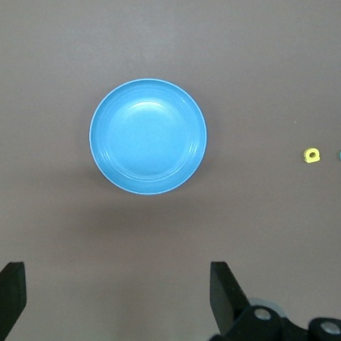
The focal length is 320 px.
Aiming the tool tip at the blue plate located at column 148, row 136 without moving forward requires 27 millimeters right and 52 millimeters up.
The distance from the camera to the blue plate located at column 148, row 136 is 547 millimeters.
